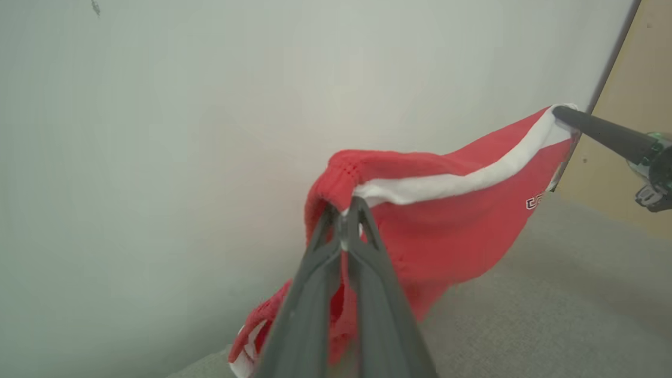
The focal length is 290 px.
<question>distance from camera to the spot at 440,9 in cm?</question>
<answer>38.5 cm</answer>
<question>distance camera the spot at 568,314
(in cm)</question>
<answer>31.5 cm</answer>
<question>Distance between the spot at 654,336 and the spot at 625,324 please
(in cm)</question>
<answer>3.3 cm</answer>
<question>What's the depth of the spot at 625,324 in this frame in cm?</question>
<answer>30.8 cm</answer>
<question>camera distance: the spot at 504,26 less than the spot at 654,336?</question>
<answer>no</answer>
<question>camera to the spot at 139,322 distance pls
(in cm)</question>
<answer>28.0 cm</answer>
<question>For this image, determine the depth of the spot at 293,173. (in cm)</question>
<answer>33.3 cm</answer>
